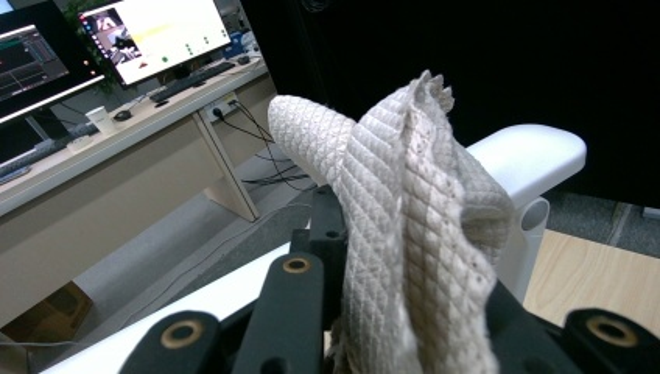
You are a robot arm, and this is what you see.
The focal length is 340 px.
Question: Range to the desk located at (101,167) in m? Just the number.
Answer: 1.33

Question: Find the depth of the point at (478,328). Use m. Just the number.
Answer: 0.06

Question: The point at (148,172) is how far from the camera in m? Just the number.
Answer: 1.47

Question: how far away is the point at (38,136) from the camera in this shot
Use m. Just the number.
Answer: 4.14

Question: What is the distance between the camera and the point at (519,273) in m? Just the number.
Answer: 0.15

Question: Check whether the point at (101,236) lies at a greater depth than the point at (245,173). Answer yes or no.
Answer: No

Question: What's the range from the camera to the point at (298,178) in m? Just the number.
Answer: 2.14

